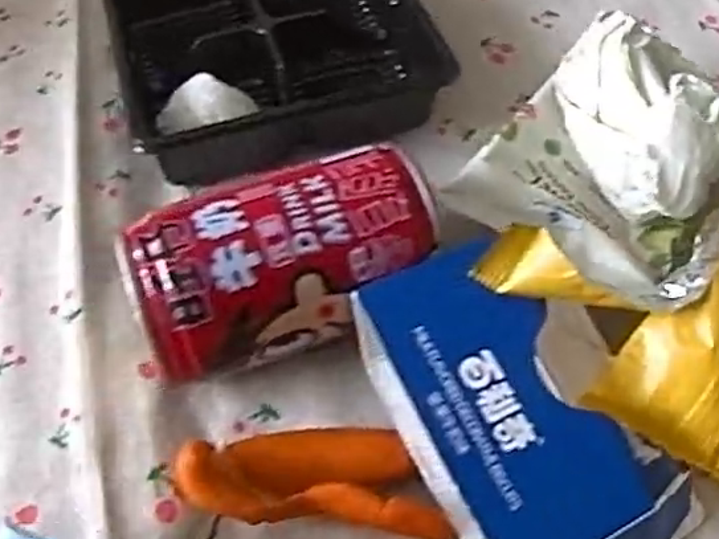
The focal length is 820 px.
Question: If a cursor that belongs on the red label at (244, 273) sat on the yellow wrapper at (707, 380) instead, which way would it be off, right or left?
Answer: right

Question: Would 'it's to the right of the yellow wrapper at (707, 380)' be a correct hint for locating the red label at (244, 273) in this photo?
Answer: no

